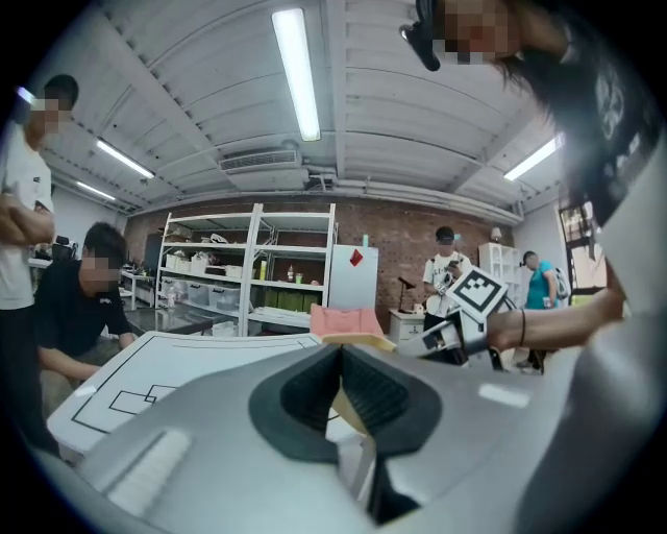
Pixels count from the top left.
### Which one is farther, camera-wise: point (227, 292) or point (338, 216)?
Point (338, 216)

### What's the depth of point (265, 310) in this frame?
~5.8 ft

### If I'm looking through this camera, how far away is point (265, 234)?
~7.6 ft

